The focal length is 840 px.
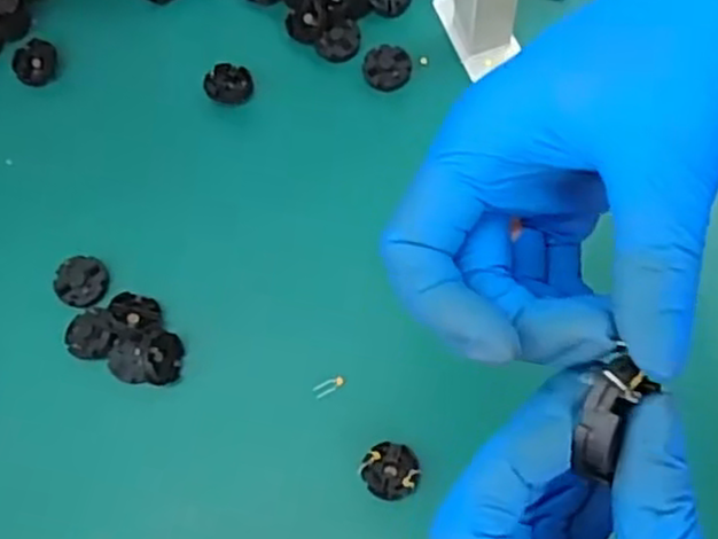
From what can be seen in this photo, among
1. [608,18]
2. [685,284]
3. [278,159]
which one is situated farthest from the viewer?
[278,159]

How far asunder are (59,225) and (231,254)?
0.362 feet

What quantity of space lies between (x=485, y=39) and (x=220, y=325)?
26.1cm

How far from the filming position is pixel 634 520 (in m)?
0.20

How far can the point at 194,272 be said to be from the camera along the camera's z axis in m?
0.54

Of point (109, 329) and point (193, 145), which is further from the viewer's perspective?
point (193, 145)

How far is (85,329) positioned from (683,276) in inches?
15.21

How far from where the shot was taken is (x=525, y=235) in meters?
0.24

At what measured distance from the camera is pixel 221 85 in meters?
0.55

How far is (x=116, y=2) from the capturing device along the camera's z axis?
1.943ft

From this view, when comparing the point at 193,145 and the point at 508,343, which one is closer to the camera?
the point at 508,343

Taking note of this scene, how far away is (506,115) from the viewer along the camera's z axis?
21.1 cm

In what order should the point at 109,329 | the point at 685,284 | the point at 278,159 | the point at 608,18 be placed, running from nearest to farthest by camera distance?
1. the point at 685,284
2. the point at 608,18
3. the point at 109,329
4. the point at 278,159

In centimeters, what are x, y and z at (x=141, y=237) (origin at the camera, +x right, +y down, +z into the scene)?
(-13.9, -2.0, 53.7)

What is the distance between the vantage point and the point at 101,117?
1.843 ft

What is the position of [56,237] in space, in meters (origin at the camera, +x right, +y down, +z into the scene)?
(-0.193, -0.020, 0.534)

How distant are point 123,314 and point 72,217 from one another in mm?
83

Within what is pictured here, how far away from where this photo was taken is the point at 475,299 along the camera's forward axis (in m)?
0.21

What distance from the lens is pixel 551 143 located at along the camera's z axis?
0.692 ft

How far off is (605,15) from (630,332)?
8.4 centimetres

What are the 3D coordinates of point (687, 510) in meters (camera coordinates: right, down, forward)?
(0.076, 0.056, 0.195)

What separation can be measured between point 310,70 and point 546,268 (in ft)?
1.20
